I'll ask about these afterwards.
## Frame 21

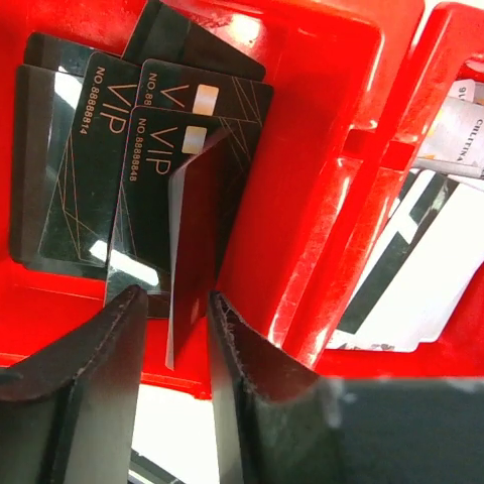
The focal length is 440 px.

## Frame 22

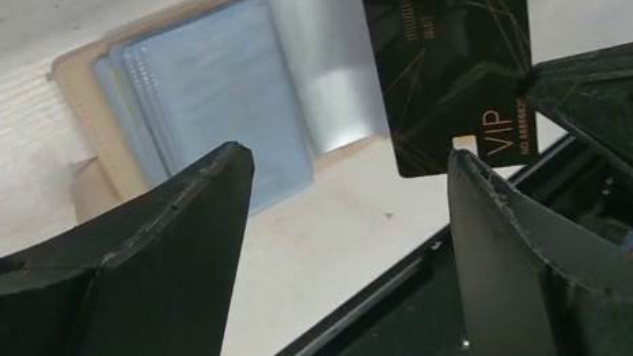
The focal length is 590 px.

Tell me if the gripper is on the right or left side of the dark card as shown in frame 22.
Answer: left
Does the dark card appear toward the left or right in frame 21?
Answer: left
